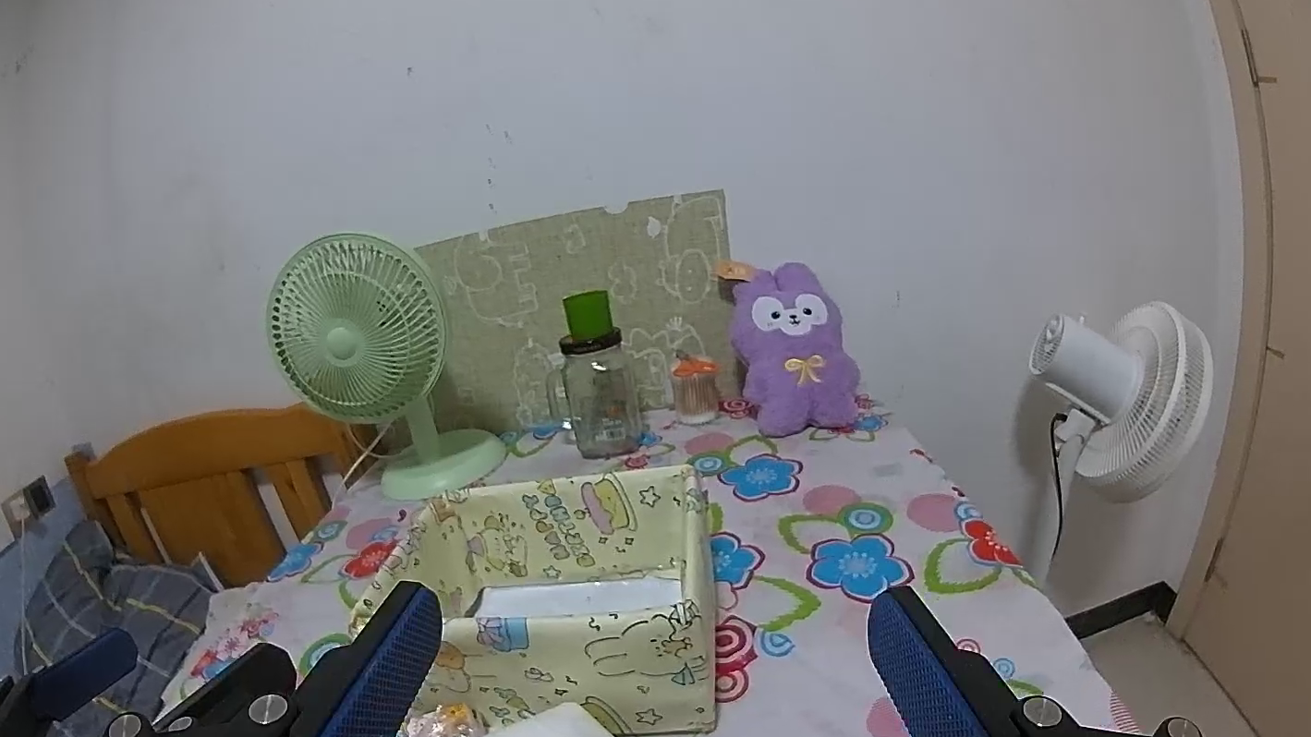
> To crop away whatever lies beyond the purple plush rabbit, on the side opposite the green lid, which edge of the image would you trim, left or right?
Right
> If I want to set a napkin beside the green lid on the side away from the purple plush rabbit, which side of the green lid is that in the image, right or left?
Left
